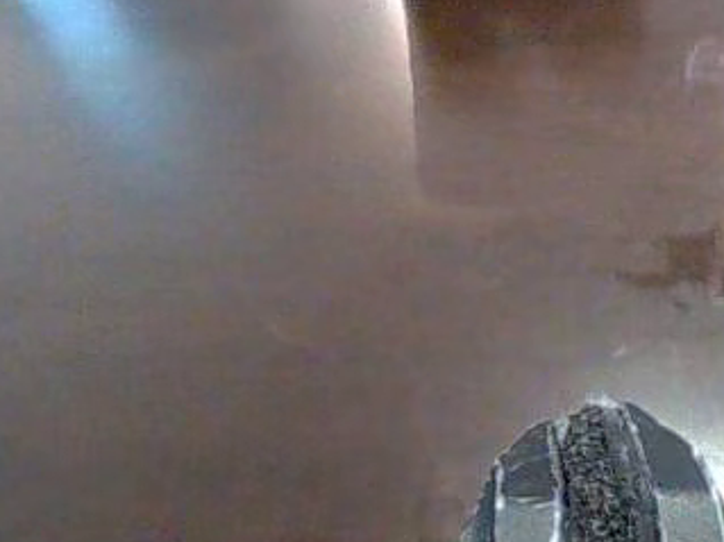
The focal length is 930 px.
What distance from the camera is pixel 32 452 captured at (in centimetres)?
27.4

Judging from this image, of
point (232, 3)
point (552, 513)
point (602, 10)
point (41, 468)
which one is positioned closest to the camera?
point (552, 513)

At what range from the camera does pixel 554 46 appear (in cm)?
40.4

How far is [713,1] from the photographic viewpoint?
0.406 meters

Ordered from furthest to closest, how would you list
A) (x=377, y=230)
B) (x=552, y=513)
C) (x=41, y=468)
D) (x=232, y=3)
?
1. (x=232, y=3)
2. (x=377, y=230)
3. (x=41, y=468)
4. (x=552, y=513)

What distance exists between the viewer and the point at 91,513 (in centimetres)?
24.8

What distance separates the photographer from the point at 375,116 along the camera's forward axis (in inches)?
15.35

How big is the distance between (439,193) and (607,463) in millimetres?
247

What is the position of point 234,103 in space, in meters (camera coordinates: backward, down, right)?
(-0.430, -0.074, -0.056)

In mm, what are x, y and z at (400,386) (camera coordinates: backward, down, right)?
(-257, 32, 11)

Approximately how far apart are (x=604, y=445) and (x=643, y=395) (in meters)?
0.148

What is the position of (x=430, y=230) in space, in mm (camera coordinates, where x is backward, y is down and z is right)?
(-315, -13, 23)

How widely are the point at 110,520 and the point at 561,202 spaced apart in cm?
17.1

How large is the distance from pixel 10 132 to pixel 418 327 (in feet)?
0.878

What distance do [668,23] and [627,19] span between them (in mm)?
20

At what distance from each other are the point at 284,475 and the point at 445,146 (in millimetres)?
162

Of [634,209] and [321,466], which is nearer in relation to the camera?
[321,466]

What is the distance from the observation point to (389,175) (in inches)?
13.80

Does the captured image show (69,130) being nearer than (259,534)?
No

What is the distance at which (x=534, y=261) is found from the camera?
288 millimetres

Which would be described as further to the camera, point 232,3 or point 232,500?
point 232,3

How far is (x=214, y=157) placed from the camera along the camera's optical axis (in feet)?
1.290

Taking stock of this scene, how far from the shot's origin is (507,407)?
0.241 meters
